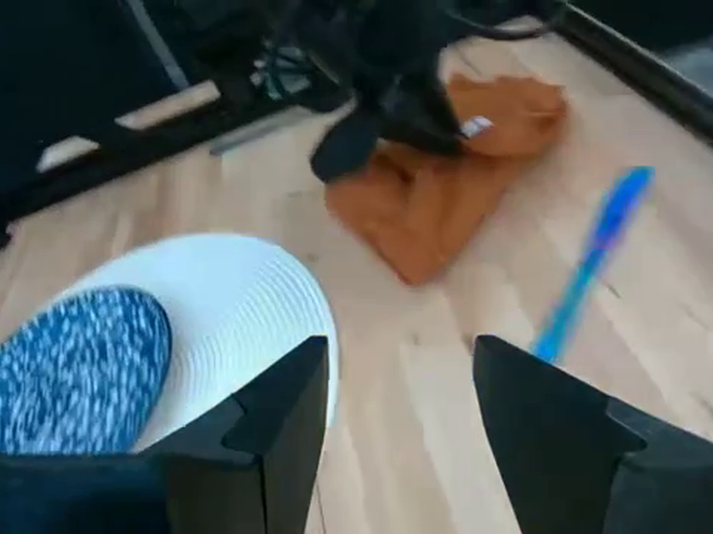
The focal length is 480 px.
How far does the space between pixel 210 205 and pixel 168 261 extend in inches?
3.30

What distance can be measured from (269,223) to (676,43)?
5.607 ft

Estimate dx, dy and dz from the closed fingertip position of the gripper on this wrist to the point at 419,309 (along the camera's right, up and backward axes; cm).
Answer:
(3.5, -1.1, -23.7)

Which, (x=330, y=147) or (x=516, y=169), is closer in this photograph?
(x=330, y=147)

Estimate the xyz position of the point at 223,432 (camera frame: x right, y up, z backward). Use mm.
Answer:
(-17, -21, -62)

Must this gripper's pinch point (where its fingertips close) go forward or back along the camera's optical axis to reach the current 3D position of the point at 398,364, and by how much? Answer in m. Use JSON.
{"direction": "forward", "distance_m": 0.213}

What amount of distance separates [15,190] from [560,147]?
2.242 feet

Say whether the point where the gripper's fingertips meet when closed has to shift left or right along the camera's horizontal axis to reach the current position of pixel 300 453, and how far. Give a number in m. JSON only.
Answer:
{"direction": "left", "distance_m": 0.019}

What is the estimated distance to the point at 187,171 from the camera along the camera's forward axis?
58.6 cm

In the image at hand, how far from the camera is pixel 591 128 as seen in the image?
1.372 feet

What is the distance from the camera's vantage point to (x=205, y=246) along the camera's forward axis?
0.47 meters

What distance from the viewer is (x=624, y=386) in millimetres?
270

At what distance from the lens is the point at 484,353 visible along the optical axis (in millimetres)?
98

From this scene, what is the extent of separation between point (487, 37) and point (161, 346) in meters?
0.50

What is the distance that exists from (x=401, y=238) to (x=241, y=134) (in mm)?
325

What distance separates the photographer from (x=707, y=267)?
0.987ft

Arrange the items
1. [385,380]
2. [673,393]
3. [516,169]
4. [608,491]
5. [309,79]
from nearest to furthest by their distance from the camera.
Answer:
[608,491]
[673,393]
[385,380]
[516,169]
[309,79]

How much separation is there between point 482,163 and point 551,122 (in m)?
0.08

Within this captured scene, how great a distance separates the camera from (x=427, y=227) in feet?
1.22

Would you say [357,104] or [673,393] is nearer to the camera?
[673,393]

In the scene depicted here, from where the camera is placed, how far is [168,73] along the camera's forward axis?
4.264 ft

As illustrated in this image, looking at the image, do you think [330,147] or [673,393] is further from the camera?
[330,147]

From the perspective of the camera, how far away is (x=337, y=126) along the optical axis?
34.3 centimetres

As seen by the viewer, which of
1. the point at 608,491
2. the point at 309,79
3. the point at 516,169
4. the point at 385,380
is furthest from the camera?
the point at 309,79

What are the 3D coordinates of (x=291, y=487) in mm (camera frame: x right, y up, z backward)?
(-9, -32, -70)

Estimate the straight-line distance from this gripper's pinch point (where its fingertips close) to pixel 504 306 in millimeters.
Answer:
236

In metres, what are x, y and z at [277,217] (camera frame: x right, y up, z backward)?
(-0.078, 0.048, -0.470)
